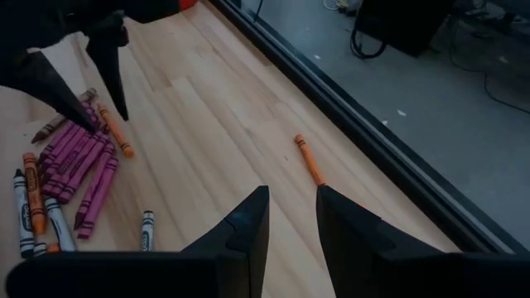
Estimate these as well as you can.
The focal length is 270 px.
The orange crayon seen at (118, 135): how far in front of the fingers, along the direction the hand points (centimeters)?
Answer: 17.9
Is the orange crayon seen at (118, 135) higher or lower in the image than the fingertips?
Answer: higher
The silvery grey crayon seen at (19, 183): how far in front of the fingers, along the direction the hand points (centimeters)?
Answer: 11.9
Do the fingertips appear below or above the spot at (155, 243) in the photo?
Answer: above
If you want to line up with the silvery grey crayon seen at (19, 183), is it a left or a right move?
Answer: left
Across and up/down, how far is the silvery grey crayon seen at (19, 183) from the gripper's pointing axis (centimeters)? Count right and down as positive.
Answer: [-23.6, 5.7]
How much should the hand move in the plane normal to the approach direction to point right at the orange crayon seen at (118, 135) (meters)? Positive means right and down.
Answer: [-0.171, 0.030]
